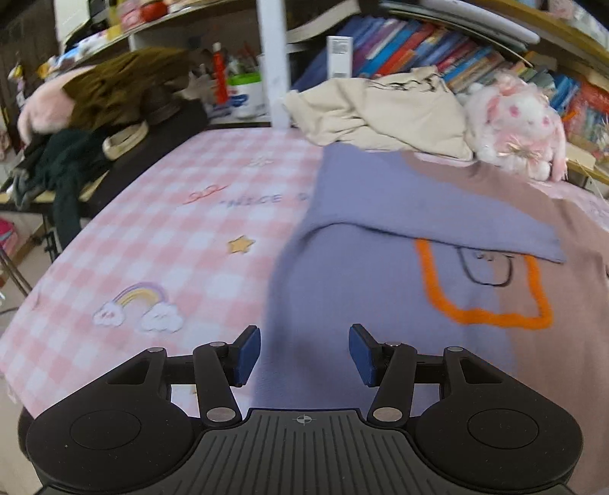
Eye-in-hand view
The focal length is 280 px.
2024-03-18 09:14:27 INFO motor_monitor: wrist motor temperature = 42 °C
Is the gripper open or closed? The gripper is open, with a gap between its two fingers.
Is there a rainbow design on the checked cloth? Yes, there is.
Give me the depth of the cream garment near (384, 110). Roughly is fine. 42 cm
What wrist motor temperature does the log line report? 42 °C
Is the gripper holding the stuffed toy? No, the stuffed toy is sitting at the back, away from the gripper.
